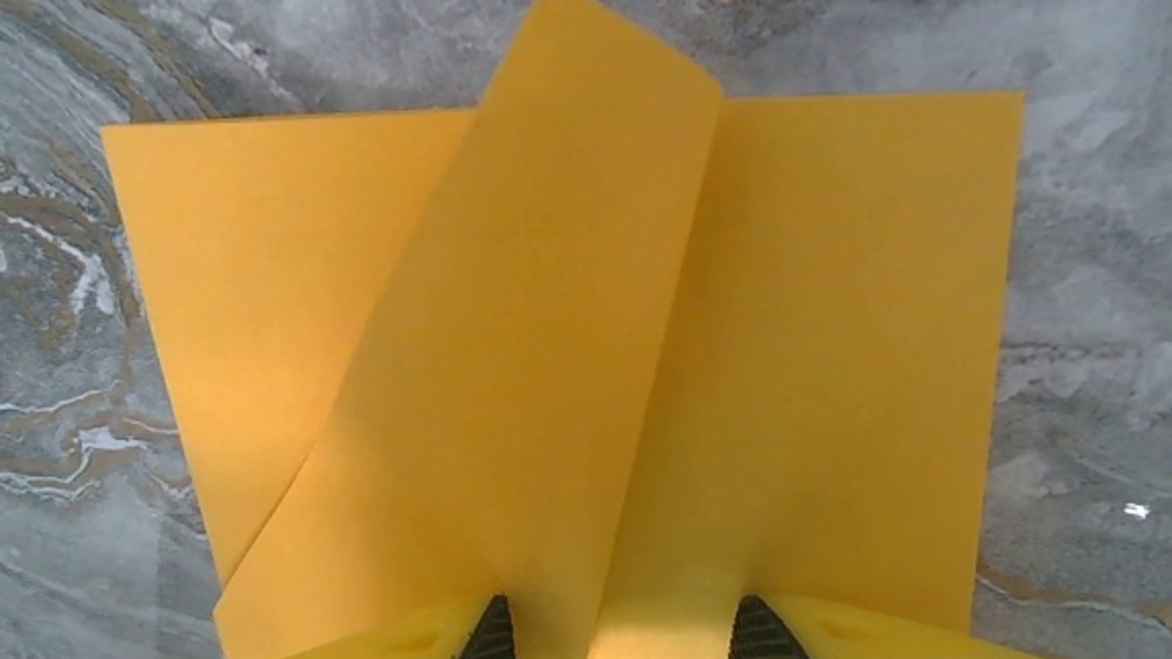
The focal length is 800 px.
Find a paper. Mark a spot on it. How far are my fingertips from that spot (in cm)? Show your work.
Where the fingertips would meet: at (633, 629), depth: about 9.3 cm
Paper: at (618, 346), depth: about 8.5 cm
Ahead = object depth - fingertip depth = 8.5 - 9.3 = -0.8 cm
Right of the fingertips: about -0.2 cm
Down from the fingertips: about -3.3 cm
Distance = sqrt(ahead^2 + right^2 + down^2) = sqrt((-0.8)^2 + (-0.2)^2 + (-3.3)^2) = 3.4 cm
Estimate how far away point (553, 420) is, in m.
0.089
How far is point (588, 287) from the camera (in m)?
0.084
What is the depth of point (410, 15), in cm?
8.1
